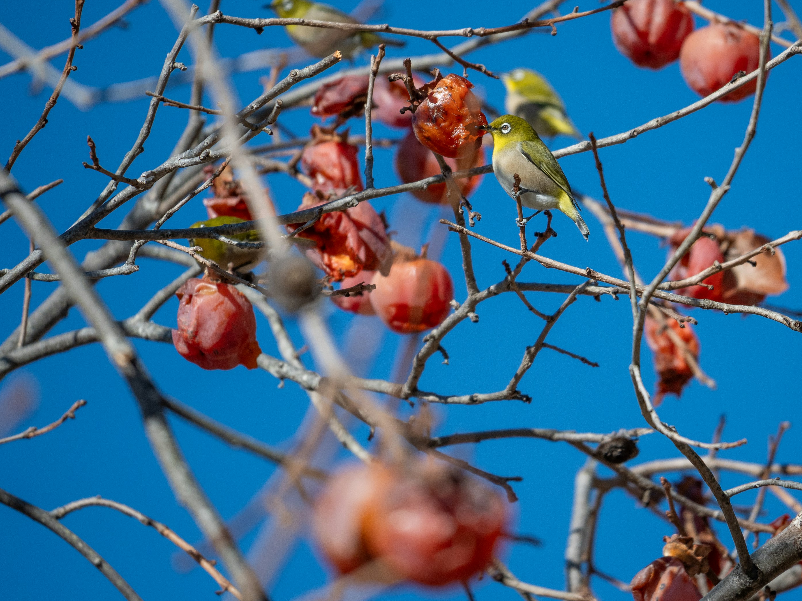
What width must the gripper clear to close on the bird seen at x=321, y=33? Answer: 3.7 cm wide.
